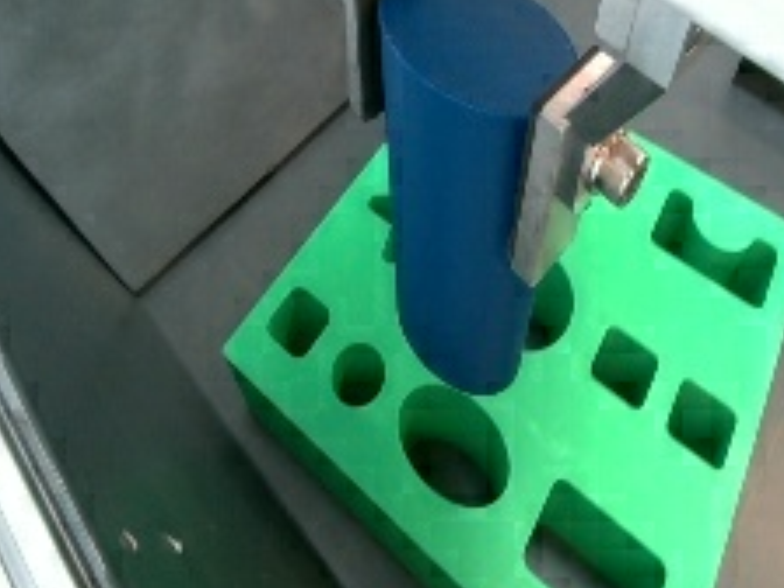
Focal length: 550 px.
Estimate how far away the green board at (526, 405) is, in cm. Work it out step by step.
True span ≈ 24.8 cm
Opposite edges: (239, 325), (748, 468)
Span in the image = √((748 − 239)² + (468 − 325)²) = 529 px
Distance = focal length × true span ÷ span in the image = 550 × 24.8 ÷ 529 = 25.8 cm
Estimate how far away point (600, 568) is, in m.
0.270
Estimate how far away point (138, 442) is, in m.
0.205
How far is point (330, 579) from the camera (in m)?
0.272
